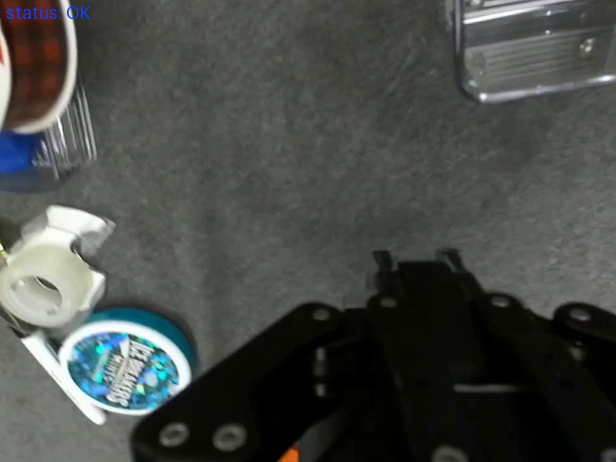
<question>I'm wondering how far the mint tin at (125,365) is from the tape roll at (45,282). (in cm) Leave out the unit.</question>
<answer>6.4</answer>
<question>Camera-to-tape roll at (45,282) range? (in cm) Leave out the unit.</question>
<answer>27.0</answer>
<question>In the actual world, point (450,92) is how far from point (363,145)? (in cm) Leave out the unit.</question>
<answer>4.7</answer>
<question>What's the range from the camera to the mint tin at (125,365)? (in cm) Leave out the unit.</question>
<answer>27.9</answer>
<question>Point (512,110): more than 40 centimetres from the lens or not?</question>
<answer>no</answer>
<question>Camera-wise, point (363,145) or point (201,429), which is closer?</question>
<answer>point (201,429)</answer>
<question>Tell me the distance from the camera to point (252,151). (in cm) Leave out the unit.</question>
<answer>23.1</answer>
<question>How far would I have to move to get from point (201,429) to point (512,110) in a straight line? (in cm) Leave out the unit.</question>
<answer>19.6</answer>
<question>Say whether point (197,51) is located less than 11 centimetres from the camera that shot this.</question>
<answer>no</answer>
